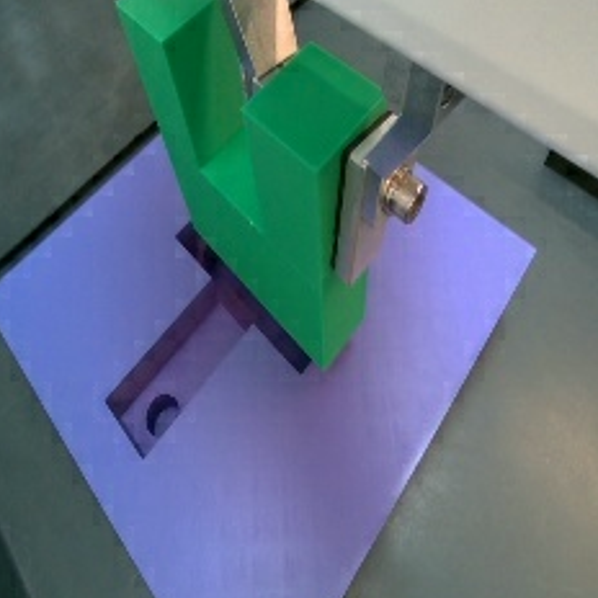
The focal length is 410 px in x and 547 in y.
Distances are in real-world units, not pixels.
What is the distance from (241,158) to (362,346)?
0.09m

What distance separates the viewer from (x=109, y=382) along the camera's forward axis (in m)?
0.21

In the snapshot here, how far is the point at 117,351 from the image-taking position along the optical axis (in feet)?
0.71

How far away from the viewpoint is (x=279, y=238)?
146 millimetres

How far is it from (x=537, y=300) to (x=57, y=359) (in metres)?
0.30

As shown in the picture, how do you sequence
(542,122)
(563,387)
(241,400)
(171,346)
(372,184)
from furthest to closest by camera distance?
1. (563,387)
2. (171,346)
3. (241,400)
4. (372,184)
5. (542,122)

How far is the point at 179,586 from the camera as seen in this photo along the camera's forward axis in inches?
6.64

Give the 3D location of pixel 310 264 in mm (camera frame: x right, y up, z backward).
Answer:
(4, 9, -139)

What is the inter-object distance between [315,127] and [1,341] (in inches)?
11.09

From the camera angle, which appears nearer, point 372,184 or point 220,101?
point 372,184

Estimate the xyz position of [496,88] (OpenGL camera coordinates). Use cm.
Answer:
(3.2, 2.6, -6.7)

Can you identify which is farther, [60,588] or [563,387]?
[563,387]

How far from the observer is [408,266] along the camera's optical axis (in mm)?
229

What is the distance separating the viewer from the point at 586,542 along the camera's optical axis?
218 millimetres

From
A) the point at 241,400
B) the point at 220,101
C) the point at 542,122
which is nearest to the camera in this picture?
the point at 542,122

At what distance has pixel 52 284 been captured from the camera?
0.23 m

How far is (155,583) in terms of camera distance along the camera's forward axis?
6.67 inches

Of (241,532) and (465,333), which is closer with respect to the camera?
(241,532)

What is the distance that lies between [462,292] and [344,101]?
0.443ft

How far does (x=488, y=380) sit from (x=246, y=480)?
0.535 ft

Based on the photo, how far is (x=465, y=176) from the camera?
326mm

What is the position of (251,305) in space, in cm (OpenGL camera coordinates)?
(-2.8, -0.3, -23.9)
